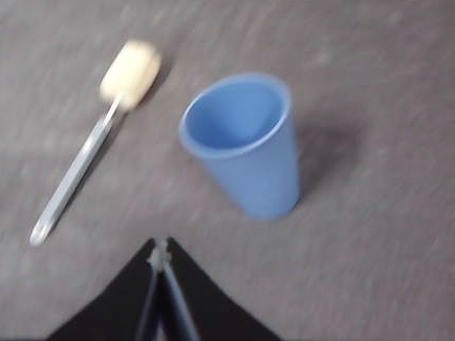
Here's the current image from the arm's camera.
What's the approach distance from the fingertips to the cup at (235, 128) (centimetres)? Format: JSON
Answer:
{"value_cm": 27.1}
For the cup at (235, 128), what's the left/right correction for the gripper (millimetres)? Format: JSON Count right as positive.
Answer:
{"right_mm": 64}
